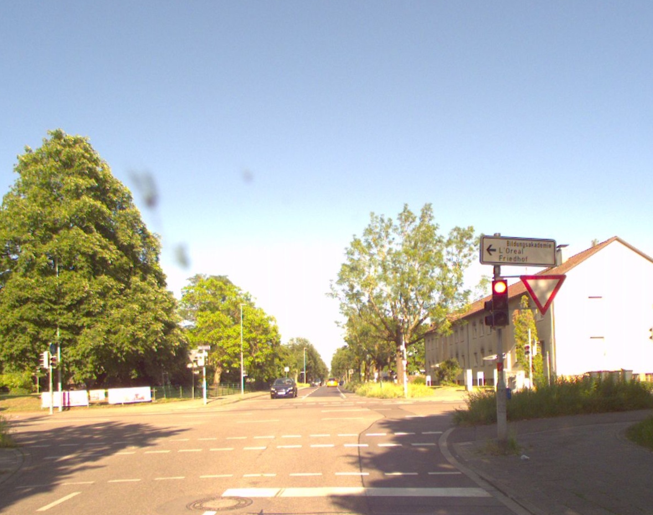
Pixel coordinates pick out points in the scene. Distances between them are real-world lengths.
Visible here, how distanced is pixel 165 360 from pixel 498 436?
25.7 meters

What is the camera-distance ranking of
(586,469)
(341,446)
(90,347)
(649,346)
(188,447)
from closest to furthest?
(586,469), (341,446), (188,447), (90,347), (649,346)

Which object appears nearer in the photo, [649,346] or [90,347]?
[90,347]

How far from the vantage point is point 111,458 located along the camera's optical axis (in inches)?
399

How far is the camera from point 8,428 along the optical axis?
13.9 meters

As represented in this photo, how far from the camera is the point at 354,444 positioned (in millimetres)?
10814

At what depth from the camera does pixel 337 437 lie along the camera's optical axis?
12.2 metres

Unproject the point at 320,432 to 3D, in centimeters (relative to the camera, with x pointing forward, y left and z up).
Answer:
(1326, 17, -441)

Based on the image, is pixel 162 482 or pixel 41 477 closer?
pixel 162 482

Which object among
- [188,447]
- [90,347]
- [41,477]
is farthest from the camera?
[90,347]

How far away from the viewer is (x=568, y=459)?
7.91 metres

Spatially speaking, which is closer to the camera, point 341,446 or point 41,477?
point 41,477

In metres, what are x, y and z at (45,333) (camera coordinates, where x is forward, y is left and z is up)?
(29.40, 15.50, -4.15)

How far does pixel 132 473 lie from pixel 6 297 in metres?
24.7

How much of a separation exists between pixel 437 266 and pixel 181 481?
29.5 meters

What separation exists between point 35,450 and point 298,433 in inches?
246

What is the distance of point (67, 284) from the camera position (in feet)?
101

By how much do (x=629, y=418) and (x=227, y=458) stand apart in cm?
880

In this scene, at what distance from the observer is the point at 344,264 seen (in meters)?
39.7

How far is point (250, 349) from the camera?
2041 inches

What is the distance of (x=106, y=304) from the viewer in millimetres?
31131

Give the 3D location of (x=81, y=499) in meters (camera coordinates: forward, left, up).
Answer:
(6.53, 3.22, -3.07)

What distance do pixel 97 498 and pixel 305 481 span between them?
9.08 feet
